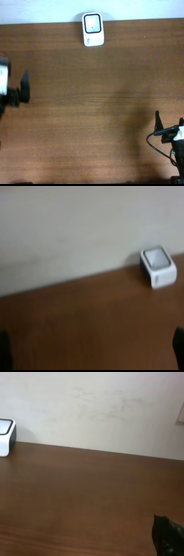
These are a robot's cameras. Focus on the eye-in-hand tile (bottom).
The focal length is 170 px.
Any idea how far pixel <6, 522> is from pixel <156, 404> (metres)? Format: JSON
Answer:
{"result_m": 0.557}
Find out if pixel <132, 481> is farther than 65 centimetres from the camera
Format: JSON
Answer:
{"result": false}
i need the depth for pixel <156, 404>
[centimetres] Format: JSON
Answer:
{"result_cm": 57.9}
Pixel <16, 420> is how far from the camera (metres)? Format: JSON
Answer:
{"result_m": 0.569}
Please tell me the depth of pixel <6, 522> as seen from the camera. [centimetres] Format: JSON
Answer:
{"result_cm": 28.3}
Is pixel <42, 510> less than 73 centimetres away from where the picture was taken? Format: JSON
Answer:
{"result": true}
